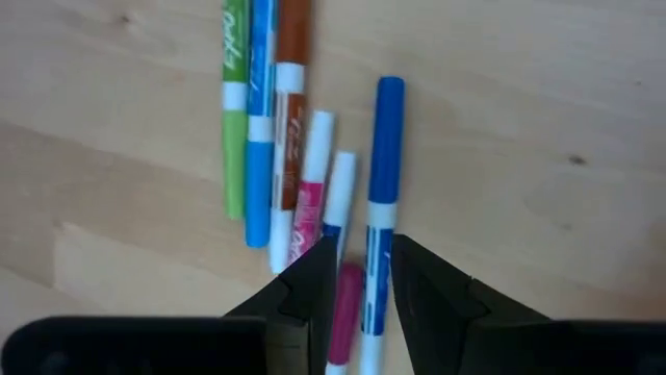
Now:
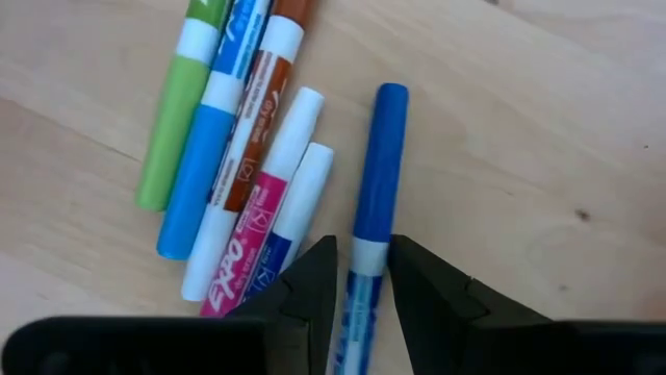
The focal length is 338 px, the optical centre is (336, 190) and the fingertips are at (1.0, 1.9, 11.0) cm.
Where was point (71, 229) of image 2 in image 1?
[193, 235]
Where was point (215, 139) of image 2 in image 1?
[263, 163]
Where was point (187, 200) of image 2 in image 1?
[257, 207]
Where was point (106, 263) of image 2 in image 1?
[219, 254]
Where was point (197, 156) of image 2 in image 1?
[255, 177]
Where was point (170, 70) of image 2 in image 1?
[222, 121]
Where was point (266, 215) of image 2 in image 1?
[314, 210]
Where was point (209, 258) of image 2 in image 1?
[282, 245]
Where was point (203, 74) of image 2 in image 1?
[244, 118]
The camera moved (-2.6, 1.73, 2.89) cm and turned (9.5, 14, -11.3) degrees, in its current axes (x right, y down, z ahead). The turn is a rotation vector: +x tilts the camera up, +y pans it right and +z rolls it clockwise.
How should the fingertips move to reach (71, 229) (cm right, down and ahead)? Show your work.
Match in image 1: (193, 235)
Lens distortion: small
Corrected for the turn = (193, 235) rotated by (-9.5, -14, 11.3) degrees = (61, 261)
Parallax in y = 261 − 229 = 32 px
Pixels from centre = 261 − 190 = 71 px
Depth = (focal length × move down − pixels from centre × move ahead) ÷ parallax = (338 × 1.73 − 71 × 2.89) ÷ 32 = (584.74 − 205.19) ÷ 32 = 379.55 ÷ 32 = 11.9 cm
Right of the camera ≈ -9.5 cm
Down from the camera ≈ 1.4 cm
Offset = (right, down, depth) − fingertips = (-9.5, 1.4, 11.9) − (1.0, 1.9, 11.0) = (-10.5, -0.5, 0.9) cm
Would closing now pinch that exact spot? no
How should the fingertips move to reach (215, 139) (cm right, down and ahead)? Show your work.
Match in image 1: (263, 163)
Lens distortion: small
Corrected for the turn = (263, 163) rotated by (-9.5, -14, 11.3) degrees = (172, 196)
Parallax in y = 196 − 139 = 57 px
Pixels from centre = 196 − 190 = 6 px
Depth = (focal length × move down − pixels from centre × move ahead) ÷ parallax = (338 × 1.73 − 6 × 2.89) ÷ 57 = (584.74 − 17.34) ÷ 57 = 567.4 ÷ 57 = 10.0 cm
Right of the camera = (x − centre x) × depth ÷ focal length = (215 − 336) × 10.0 ÷ 338 = -3.6 cm
Down from the camera = (y − centre y) × depth ÷ focal length = (139 − 190) × 10.0 ÷ 338 = -1.5 cm
Offset = (right, down, depth) − fingertips = (-3.6, -1.5, 10.0) − (1.0, 1.9, 11.0) = (-4.6, -3.4, -1.0) cm
Would closing now pinch that exact spot? no
